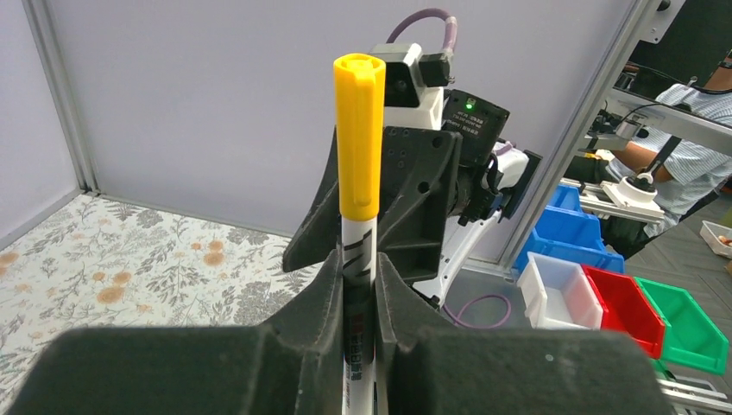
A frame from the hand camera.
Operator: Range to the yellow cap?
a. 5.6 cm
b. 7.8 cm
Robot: b.
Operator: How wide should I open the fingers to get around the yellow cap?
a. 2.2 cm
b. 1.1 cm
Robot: b.
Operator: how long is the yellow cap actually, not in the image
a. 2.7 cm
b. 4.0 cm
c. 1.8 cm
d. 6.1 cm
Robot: b.
